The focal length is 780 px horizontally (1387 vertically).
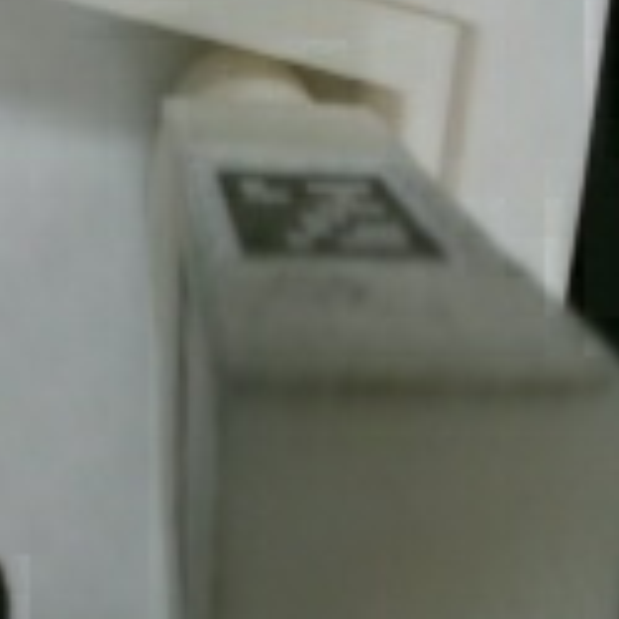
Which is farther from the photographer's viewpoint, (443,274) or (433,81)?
(433,81)

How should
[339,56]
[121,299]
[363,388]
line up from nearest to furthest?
[363,388], [339,56], [121,299]

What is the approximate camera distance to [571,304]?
0.162 m

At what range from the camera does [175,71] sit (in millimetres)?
131

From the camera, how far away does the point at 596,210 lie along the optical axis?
160 millimetres

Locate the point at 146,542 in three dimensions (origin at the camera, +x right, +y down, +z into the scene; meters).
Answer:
(-0.031, 0.025, 0.146)

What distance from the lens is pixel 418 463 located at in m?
0.057

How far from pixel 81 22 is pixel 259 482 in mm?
87

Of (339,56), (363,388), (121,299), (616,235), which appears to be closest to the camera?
(363,388)

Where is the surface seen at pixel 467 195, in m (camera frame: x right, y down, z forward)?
(0.024, -0.010, 0.121)

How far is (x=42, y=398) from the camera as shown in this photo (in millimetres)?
137

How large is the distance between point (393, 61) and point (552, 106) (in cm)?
2.5

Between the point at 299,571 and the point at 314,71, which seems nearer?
the point at 299,571

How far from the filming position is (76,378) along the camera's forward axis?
0.138 metres

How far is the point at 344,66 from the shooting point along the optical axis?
0.113 metres

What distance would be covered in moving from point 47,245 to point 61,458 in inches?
0.89

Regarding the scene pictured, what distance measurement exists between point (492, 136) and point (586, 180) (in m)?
0.046

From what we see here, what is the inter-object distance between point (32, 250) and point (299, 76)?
0.052 metres

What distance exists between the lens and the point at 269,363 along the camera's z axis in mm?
54

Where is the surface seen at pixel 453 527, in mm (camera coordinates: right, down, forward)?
(10, 9, 59)

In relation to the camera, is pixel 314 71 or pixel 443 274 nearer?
pixel 443 274

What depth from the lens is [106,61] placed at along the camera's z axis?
0.129 metres
